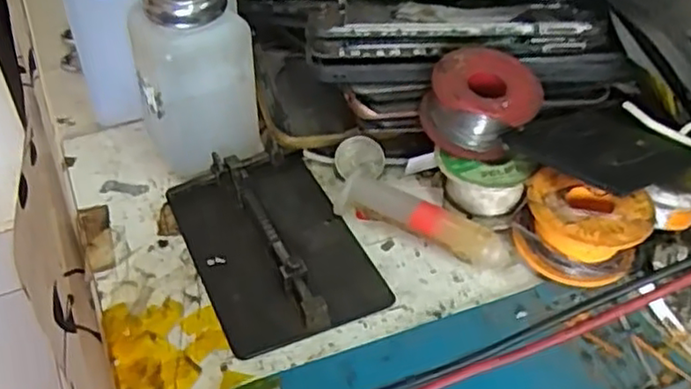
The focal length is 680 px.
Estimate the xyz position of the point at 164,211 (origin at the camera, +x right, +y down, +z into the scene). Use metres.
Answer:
(-0.099, 0.009, 0.356)

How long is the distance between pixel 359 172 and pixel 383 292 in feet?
0.218

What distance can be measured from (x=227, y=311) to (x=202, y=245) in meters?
0.042

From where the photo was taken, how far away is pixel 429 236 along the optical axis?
33.6 centimetres

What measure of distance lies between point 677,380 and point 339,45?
22.5 centimetres

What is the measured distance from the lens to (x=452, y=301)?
0.322 m

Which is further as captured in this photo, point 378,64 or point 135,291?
point 378,64

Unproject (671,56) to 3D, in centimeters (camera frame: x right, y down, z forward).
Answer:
(15.3, -6.5, 35.9)

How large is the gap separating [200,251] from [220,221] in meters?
0.022

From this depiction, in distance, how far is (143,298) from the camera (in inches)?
12.37

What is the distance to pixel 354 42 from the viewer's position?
1.234 feet

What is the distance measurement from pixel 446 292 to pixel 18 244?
1.573 feet

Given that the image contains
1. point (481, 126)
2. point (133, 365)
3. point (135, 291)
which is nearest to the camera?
point (133, 365)

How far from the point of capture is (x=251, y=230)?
34.3 cm

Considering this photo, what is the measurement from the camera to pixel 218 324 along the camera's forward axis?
30.6cm

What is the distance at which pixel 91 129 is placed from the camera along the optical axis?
415 millimetres

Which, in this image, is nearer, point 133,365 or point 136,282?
point 133,365

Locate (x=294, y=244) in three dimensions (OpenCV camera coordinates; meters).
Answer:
(-0.027, 0.026, 0.341)

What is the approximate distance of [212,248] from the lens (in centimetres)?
33.7

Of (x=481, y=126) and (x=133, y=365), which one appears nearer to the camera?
(x=133, y=365)

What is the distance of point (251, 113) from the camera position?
0.377m

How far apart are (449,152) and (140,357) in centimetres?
18.3

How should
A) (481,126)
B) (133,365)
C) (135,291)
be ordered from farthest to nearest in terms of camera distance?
(481,126) > (135,291) > (133,365)
